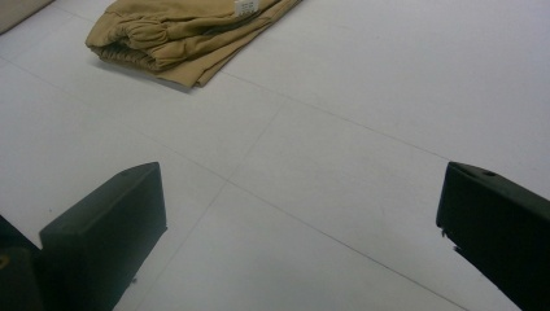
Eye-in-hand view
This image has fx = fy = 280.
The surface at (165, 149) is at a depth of 0.232 m.
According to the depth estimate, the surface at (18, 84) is 0.289 m from the camera.
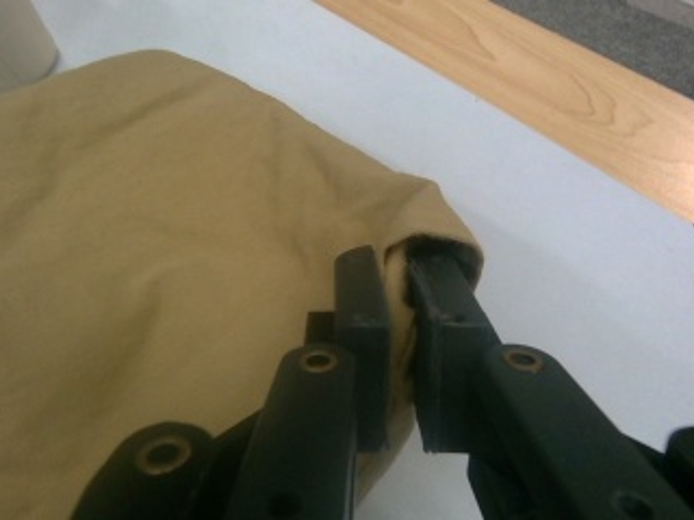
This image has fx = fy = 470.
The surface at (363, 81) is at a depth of 0.269 m.
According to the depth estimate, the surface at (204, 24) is 0.304 m from the camera.
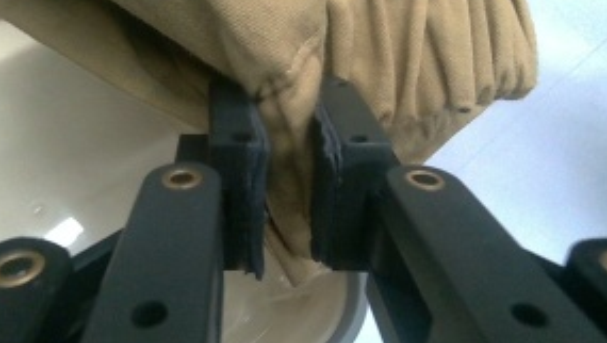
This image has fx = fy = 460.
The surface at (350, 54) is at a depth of 0.107 m.
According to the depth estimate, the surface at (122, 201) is 0.248 m from the camera.
